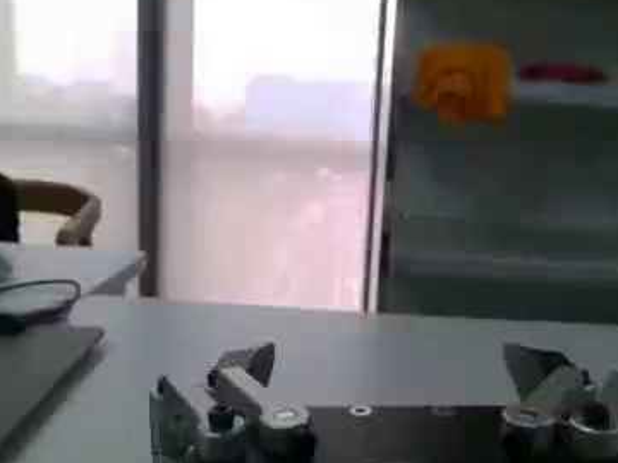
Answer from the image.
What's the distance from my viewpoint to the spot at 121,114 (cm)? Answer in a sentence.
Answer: In this image, the depth of the spot at 121,114 is roughly 179.0 cm.
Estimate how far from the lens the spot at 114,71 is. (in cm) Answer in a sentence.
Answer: From where the picture was taken, the spot at 114,71 is about 176.7 cm away.
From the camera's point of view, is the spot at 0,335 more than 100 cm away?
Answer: No.
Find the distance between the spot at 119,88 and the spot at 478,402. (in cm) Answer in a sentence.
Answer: The spot at 119,88 and the spot at 478,402 are 162.1 cm apart.
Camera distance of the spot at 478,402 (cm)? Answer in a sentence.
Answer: From the viewpoint of this photo, the spot at 478,402 is 43.4 cm away.
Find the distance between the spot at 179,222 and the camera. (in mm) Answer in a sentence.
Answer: The camera is separated from the spot at 179,222 by 1819 mm.
